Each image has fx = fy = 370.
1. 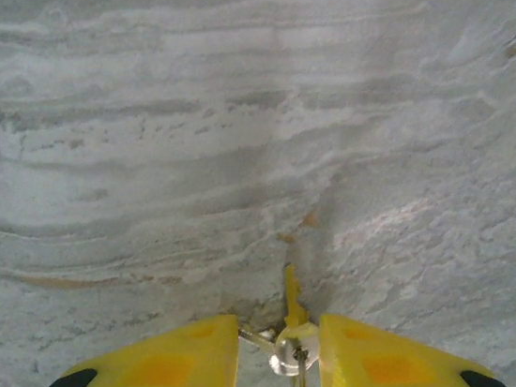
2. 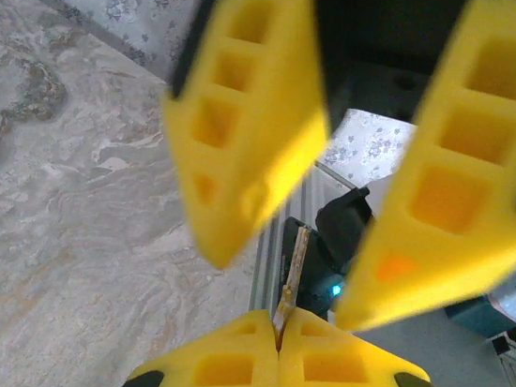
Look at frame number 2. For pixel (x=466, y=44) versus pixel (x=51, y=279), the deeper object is pixel (x=51, y=279).
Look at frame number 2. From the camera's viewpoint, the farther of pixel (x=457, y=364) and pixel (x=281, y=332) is pixel (x=457, y=364).
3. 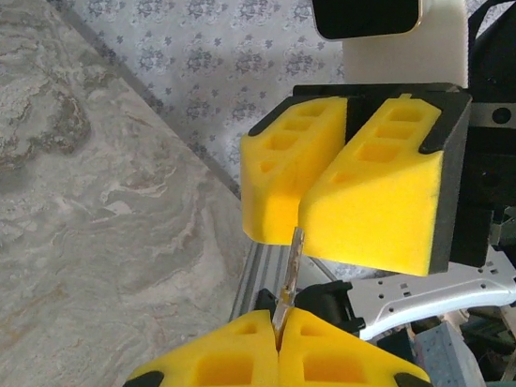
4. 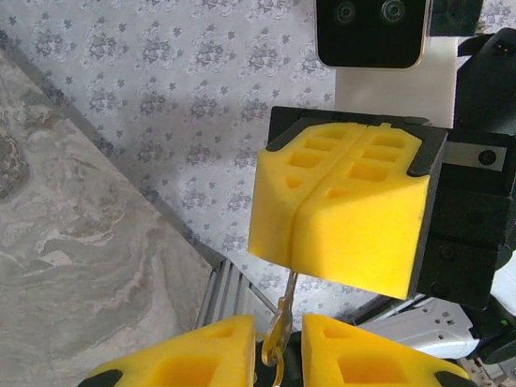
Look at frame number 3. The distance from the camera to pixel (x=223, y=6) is 59.9 centimeters.
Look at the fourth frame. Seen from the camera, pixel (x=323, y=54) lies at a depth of 14.9 centimeters.
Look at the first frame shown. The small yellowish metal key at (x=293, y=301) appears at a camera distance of 10.0 centimeters.
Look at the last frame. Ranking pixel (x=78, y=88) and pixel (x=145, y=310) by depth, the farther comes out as pixel (x=78, y=88).
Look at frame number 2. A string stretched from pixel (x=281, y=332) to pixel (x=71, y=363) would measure 26.8 centimeters.
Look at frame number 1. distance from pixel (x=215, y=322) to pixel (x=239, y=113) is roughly 4.8 centimeters
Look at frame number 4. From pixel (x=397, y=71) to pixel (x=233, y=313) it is 56.4 centimeters.
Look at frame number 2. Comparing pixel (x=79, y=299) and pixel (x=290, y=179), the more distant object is pixel (x=79, y=299).
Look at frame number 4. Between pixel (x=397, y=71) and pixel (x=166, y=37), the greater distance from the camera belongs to pixel (x=166, y=37).
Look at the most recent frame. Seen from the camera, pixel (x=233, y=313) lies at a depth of 63.5 centimeters.
